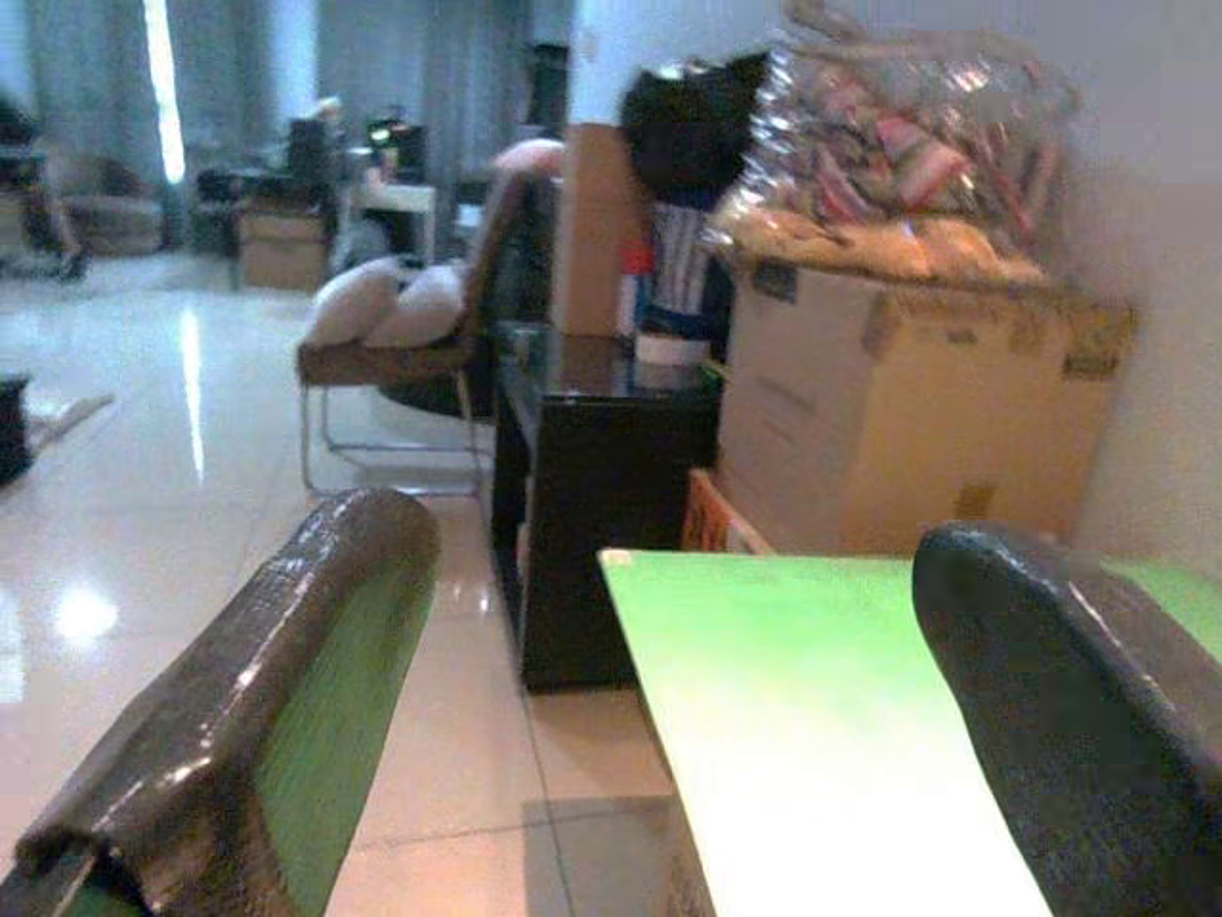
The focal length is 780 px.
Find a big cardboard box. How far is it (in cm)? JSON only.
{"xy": [888, 411], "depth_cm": 76.3}
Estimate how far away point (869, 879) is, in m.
0.379
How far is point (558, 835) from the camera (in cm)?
100.5
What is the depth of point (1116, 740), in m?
0.065
